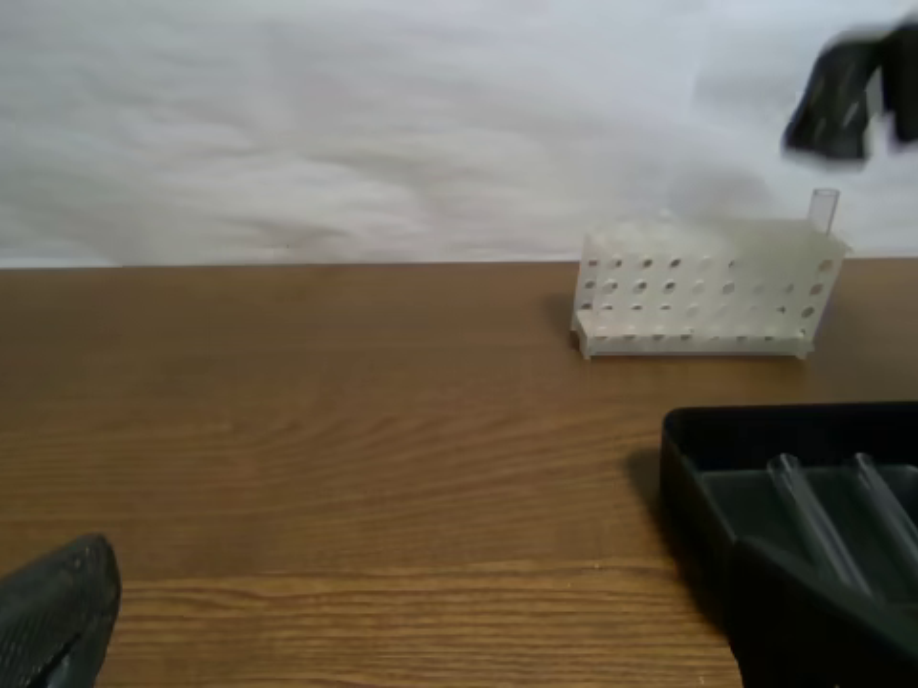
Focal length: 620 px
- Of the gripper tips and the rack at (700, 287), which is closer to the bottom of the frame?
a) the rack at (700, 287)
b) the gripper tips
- b) the gripper tips
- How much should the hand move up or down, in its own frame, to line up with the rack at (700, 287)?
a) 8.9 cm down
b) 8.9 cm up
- a) 8.9 cm down
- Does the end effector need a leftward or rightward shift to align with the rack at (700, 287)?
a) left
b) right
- b) right
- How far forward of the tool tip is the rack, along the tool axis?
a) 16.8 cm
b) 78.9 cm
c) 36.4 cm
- c) 36.4 cm
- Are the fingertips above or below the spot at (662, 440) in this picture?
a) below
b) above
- a) below
